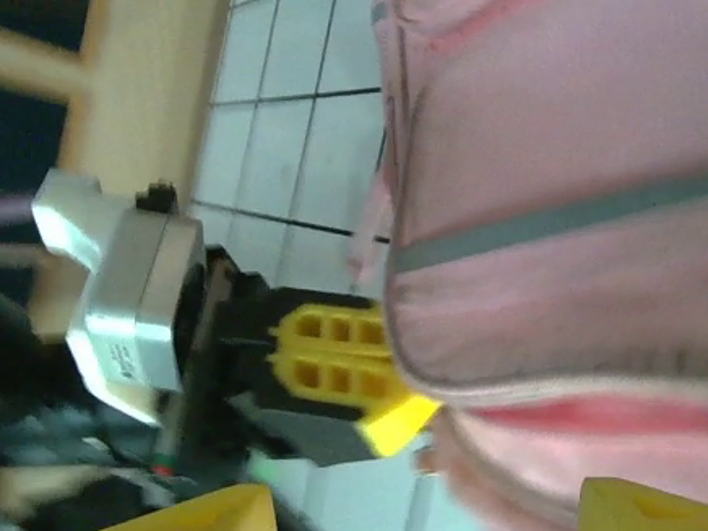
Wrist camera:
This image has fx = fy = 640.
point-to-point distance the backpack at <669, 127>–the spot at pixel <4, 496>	0.29 metres
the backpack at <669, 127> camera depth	0.17 metres
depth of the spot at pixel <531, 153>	0.20 metres
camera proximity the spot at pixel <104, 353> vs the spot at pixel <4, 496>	the spot at pixel <104, 353>
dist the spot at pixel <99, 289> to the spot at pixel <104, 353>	0.02 metres
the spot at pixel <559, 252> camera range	0.19 metres
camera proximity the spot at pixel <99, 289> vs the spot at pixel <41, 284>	the spot at pixel <99, 289>
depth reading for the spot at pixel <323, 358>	0.23 metres
